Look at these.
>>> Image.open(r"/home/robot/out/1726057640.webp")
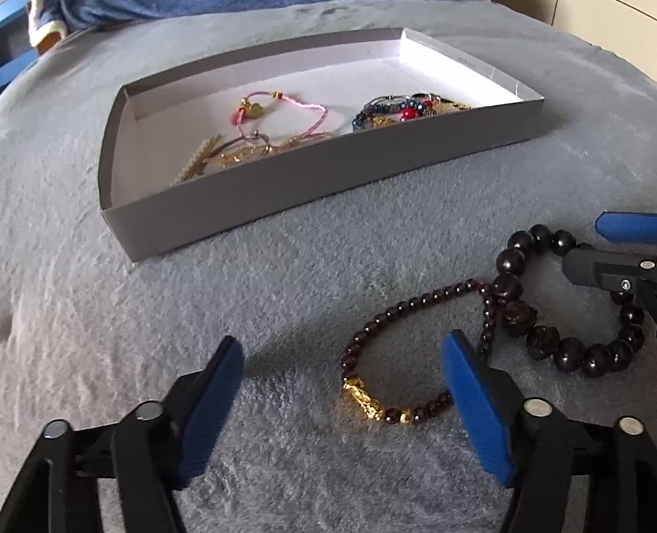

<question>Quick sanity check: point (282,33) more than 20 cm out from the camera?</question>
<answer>yes</answer>
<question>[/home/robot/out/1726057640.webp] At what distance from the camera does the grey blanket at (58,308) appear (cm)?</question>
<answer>14 cm</answer>
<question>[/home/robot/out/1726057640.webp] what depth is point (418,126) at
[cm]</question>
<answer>17 cm</answer>
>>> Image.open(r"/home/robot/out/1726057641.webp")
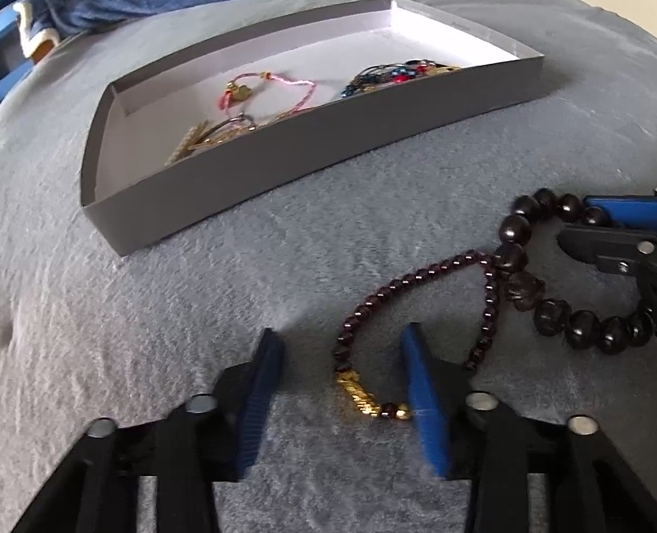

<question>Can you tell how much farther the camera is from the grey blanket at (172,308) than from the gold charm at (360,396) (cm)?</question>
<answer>3 cm</answer>
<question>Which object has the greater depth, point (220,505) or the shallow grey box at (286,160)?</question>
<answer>the shallow grey box at (286,160)</answer>
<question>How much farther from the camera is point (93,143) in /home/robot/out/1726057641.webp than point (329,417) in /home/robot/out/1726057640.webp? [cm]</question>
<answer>5 cm</answer>
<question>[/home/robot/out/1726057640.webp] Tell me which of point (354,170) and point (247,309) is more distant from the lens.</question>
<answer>point (354,170)</answer>
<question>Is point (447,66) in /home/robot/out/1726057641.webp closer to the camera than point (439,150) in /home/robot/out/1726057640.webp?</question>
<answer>no</answer>
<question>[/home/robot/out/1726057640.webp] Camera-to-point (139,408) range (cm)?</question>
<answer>7 cm</answer>
